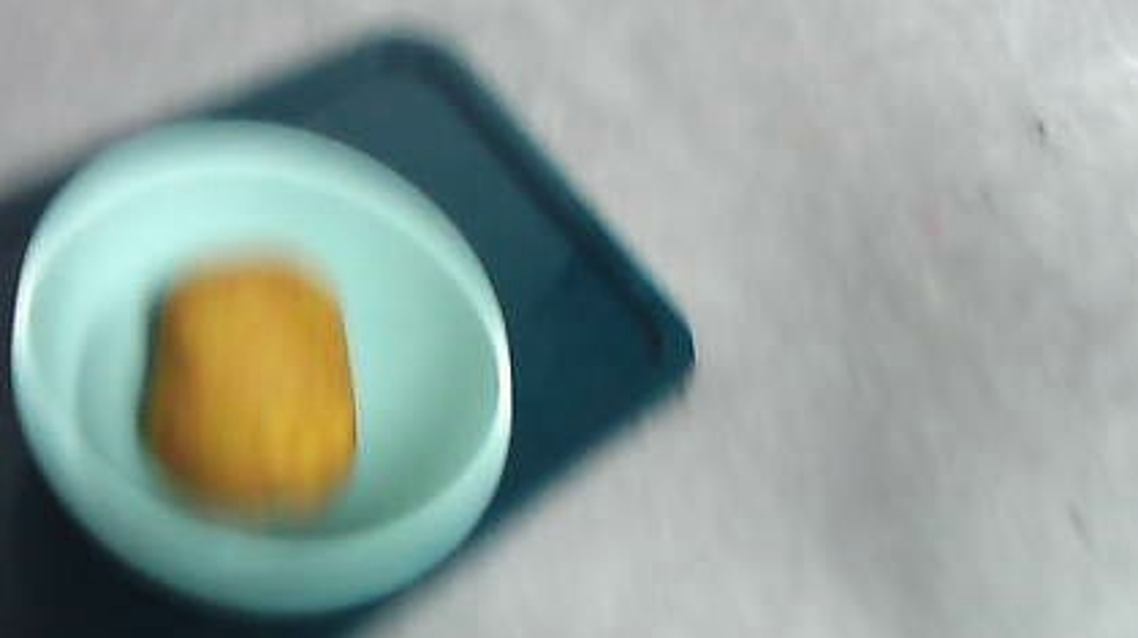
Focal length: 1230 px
### Would the bowl seen at x=194, y=191 go between two walls 20 centimetres apart?
(A) No
(B) Yes
B

### Give your best guess for how wide the yellowish-brown fruit seen at x=248, y=422 is.
(A) 5.2 centimetres
(B) 2.5 centimetres
A

### Estimate the distance between the camera and the yellowish-brown fruit seen at x=248, y=422.
(A) 52.8 centimetres
(B) 86.9 centimetres
(C) 32.0 centimetres
C

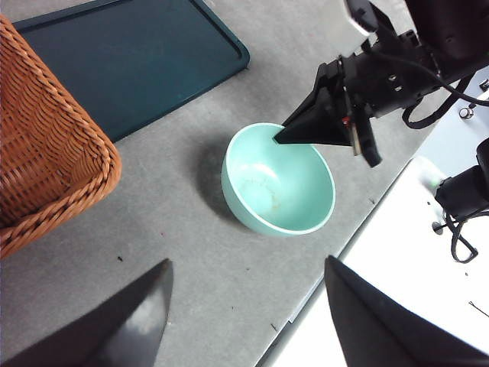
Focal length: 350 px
### Would the pale teal bowl seen at x=277, y=185 go between two walls 20 centimetres apart?
(A) Yes
(B) No
A

### Estimate the distance between the camera and the basket seen at x=59, y=164.
(A) 30.9 centimetres
(B) 101.5 centimetres
(C) 56.0 centimetres
A

